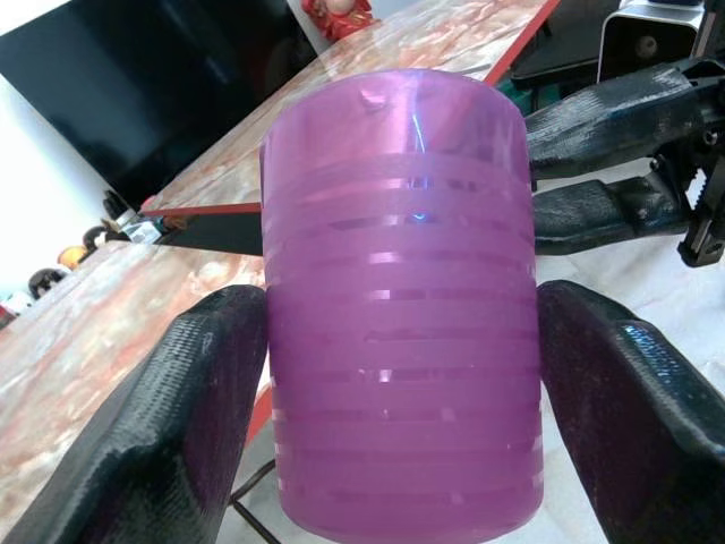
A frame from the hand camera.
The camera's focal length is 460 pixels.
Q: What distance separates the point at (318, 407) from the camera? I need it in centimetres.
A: approx. 8.5 cm
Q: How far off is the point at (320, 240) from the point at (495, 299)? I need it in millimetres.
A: approx. 34 mm
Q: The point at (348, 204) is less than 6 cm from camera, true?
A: no
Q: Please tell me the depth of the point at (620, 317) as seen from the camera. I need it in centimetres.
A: approx. 7.4 cm
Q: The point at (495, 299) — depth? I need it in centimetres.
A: approx. 8.4 cm
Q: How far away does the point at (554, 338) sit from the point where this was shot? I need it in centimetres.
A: approx. 9.0 cm
